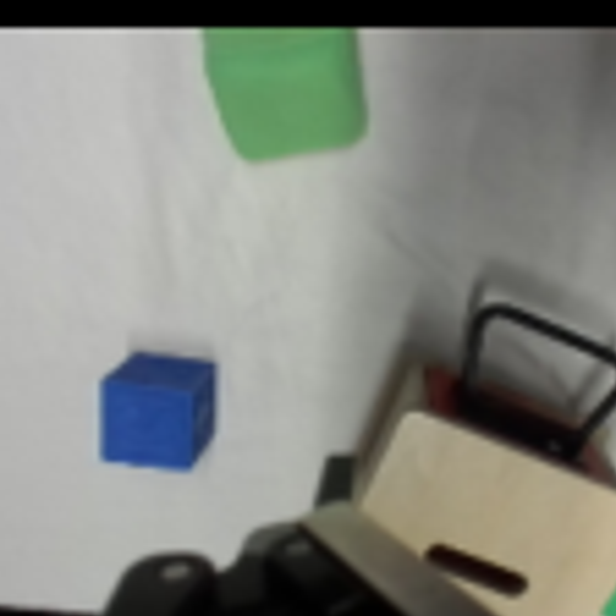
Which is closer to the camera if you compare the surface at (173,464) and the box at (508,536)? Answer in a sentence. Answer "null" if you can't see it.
In this photo, of the surface at (173,464) and the box at (508,536), the one closer to the camera is the box at (508,536).
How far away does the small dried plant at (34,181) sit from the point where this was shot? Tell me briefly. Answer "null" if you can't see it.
null
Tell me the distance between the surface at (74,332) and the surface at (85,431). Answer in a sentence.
A straight line from the surface at (74,332) to the surface at (85,431) would be 2.9in long.
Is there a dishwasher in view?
no
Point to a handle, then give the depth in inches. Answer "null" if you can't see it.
(547,376), 17.2in
